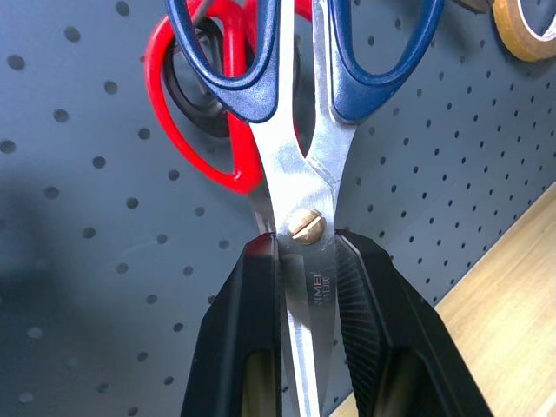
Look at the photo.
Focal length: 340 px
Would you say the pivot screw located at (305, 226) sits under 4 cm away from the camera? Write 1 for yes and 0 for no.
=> 0
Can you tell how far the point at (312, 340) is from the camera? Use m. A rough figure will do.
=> roughly 0.10 m
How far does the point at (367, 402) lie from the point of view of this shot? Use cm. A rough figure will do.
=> roughly 7 cm
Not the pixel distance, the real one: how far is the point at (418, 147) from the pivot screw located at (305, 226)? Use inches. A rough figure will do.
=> roughly 8 in
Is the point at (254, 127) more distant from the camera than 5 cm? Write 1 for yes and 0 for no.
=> 1
